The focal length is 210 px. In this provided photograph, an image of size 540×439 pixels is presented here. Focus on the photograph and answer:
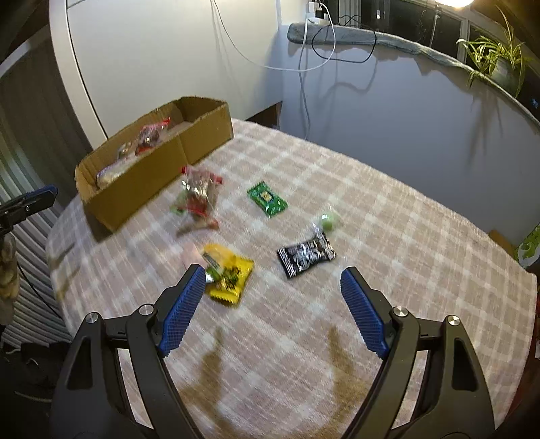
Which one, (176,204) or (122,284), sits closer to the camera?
(122,284)

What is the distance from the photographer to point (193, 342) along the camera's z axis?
0.14m

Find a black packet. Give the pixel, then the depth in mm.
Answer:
(306,256), 185 mm

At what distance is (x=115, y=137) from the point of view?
29.2 centimetres

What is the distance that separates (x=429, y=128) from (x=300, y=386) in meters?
0.68

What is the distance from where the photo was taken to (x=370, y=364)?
0.12 metres

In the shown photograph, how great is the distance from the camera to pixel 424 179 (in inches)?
22.26

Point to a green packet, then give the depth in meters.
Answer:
[267, 199], 0.234 meters

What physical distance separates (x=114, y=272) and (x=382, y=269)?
291mm

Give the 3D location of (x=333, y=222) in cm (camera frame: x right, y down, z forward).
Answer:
(6.5, 0.9, 21.2)

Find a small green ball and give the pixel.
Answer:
(326,222)

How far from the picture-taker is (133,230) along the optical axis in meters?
0.22

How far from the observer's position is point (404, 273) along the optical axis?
0.17m

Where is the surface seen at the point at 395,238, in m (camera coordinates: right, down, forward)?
(0.134, 0.027, 0.195)

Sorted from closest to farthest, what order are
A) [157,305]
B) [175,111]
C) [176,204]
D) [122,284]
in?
[157,305]
[122,284]
[176,204]
[175,111]

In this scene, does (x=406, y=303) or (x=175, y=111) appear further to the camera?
(x=175, y=111)

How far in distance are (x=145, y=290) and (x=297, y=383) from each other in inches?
6.55

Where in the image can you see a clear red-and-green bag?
(197,196)

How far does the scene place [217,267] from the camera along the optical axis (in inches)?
6.72

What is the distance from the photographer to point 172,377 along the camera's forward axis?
4.75 inches

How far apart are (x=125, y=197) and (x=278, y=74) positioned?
0.70 metres

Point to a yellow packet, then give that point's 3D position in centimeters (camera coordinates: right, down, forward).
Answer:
(226, 275), at (-3.9, 5.5, 17.5)
